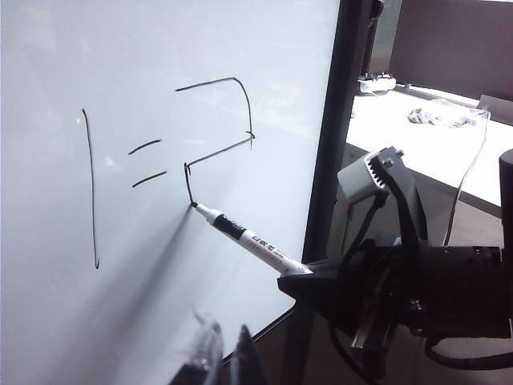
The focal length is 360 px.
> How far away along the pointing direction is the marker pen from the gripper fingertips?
Approx. 195 mm.
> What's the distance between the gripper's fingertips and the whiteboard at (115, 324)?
Approx. 276 mm.
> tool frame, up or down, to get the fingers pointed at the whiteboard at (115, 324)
Down.
